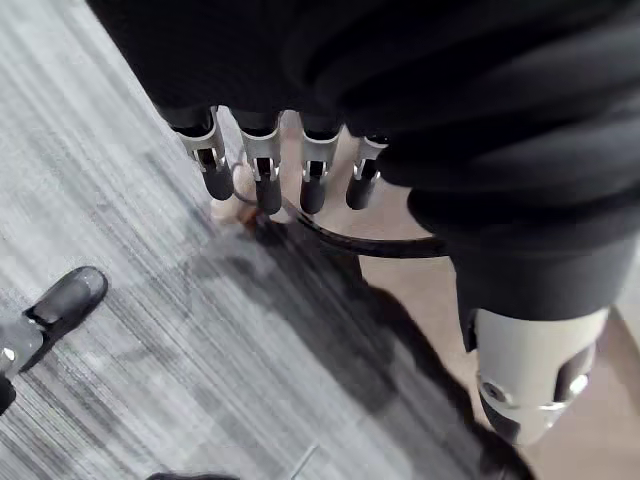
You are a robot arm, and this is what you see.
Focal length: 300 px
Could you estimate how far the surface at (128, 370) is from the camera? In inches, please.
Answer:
19.9 in
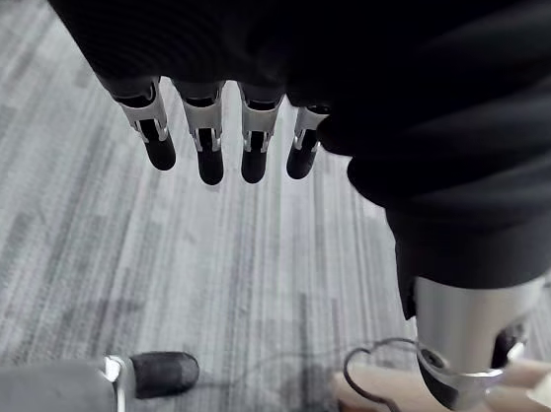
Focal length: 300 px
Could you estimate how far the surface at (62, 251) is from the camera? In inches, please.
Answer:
20.9 in
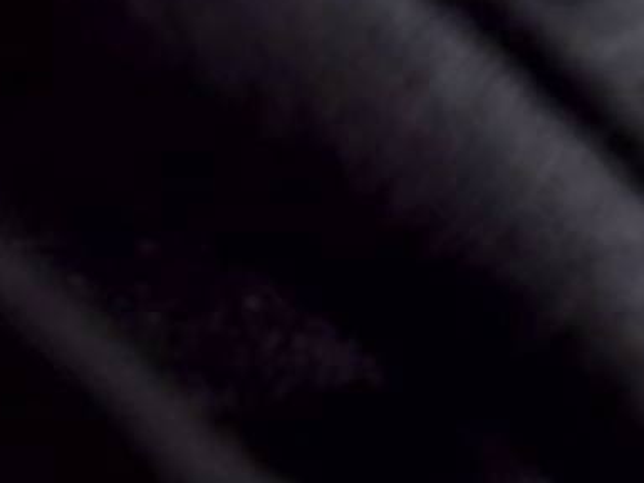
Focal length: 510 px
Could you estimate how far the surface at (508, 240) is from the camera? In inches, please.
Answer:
2.0 in
